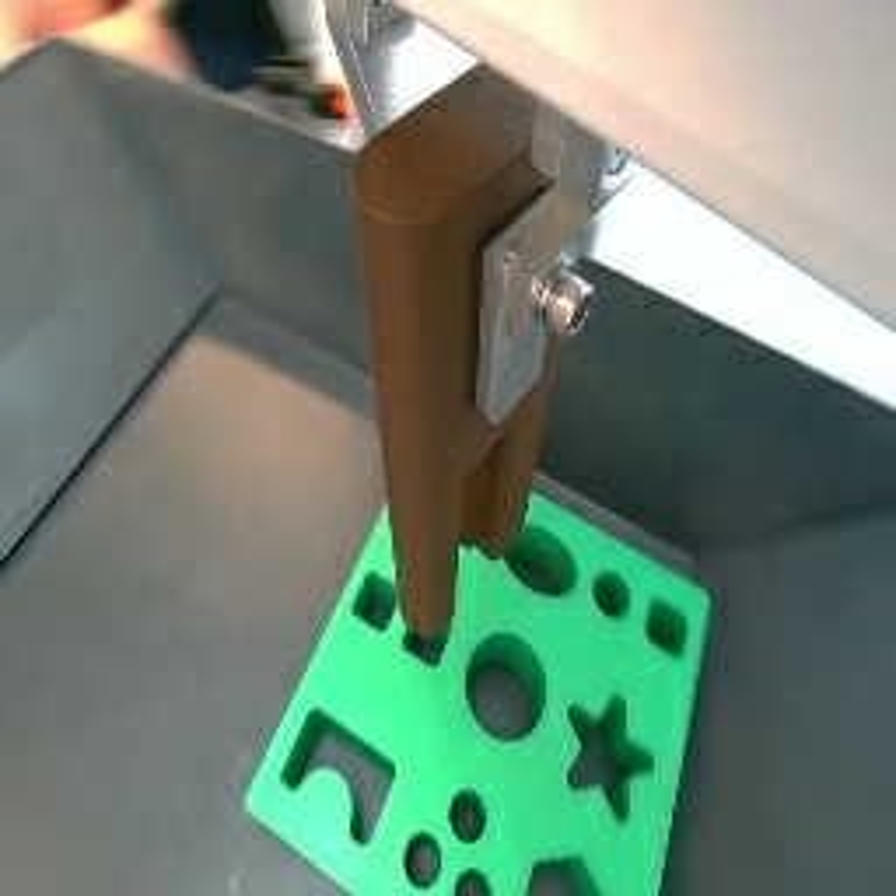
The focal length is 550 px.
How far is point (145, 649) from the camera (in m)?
0.40
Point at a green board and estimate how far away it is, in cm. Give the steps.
Location: (537, 743)
Edge pixels: (308, 671), (684, 738)
Apparent size = √((684 − 308)² + (738 − 671)²) = 382 px
Physical size ≈ 24.1 cm
Distance = focal length × physical size ÷ apparent size = 550 × 24.1 ÷ 382 = 34.7 cm
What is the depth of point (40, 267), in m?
0.45
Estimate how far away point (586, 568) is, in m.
0.39
